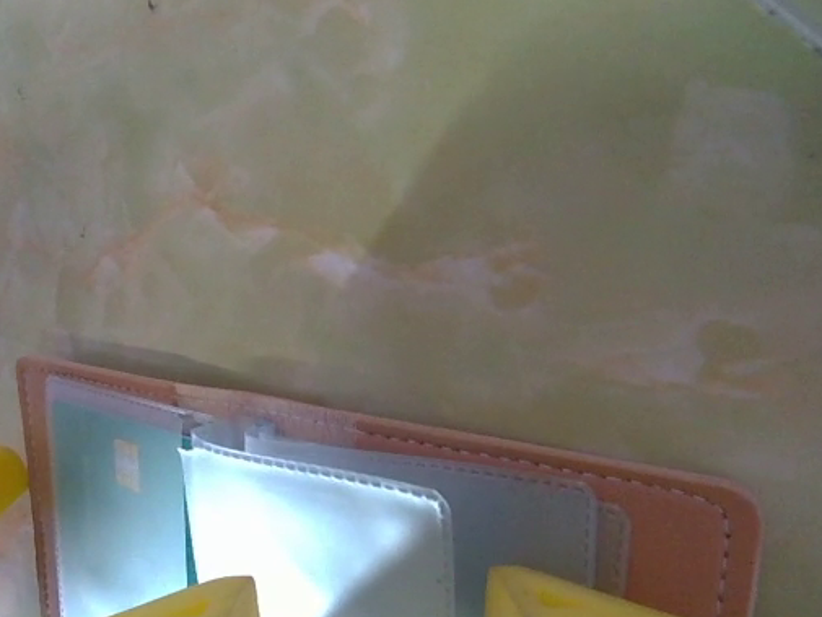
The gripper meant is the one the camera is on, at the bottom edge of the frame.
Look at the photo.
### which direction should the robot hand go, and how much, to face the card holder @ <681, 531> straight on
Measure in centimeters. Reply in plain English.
Lining the jaws up with the card holder @ <681, 531> requires a translation of 4.1 centimeters right and 1.6 centimeters up.

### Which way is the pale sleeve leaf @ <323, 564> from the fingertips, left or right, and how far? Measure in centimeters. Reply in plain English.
The left/right gap between the gripper fingers and the pale sleeve leaf @ <323, 564> measures 0.8 centimeters left.

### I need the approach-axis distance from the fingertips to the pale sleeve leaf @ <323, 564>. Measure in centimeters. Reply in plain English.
Only counting the approach direction, the pale sleeve leaf @ <323, 564> is forward of the fingertip plane by 1.6 centimeters.

